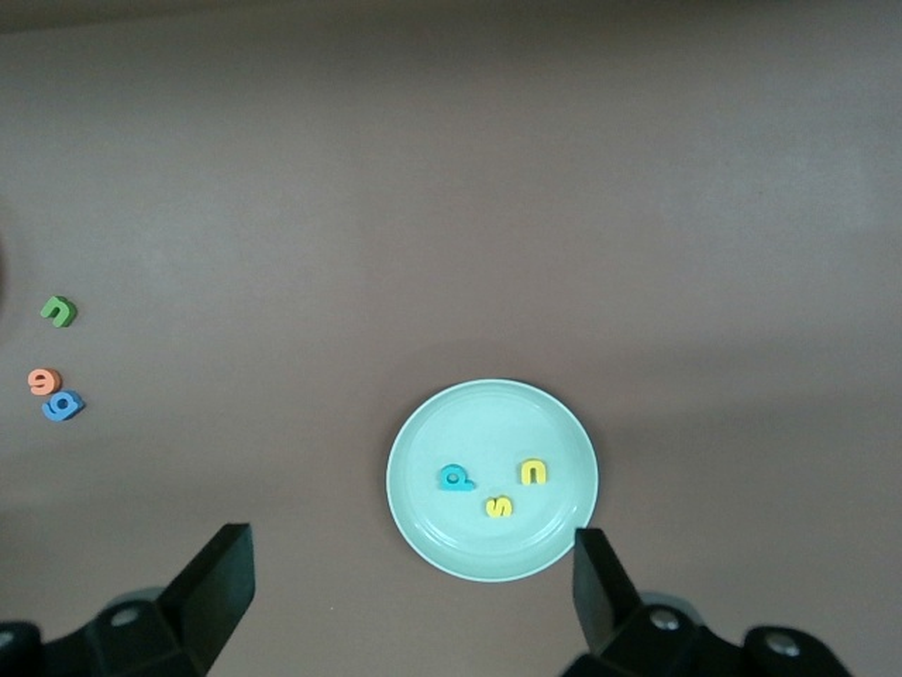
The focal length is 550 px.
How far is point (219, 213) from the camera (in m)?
0.51
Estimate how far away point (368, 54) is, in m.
0.50
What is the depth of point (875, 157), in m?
0.50
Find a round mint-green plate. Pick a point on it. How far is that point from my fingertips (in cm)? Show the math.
Where the fingertips would meet: at (418, 539), depth ≈ 16.4 cm
Round mint-green plate: at (461, 450), depth ≈ 52.7 cm
Forward = object depth − fingertip depth = 52.7 − 16.4 = 36.3 cm
Right of the fingertips ≈ 1.8 cm
Down from the fingertips ≈ 4.6 cm
Straight-line distance = √(forward² + right² + down²) = √(36.3² + 1.8² + 4.6²) = 36.6 cm
